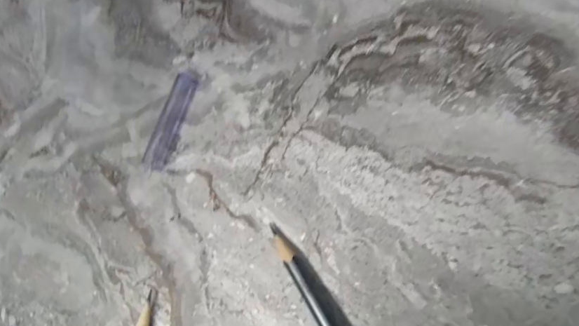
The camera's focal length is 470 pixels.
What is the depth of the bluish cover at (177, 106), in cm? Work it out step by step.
Real size ≈ 5.0 cm
Opposite edges: (152, 170), (192, 71)
Size in the image = √((192 − 152)² + (170 − 71)²) = 107 px
Distance = focal length × real size / size in the image = 470 × 5.0 / 107 = 22.0 cm
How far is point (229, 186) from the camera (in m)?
0.220
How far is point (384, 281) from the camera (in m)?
0.190
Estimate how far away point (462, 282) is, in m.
0.182
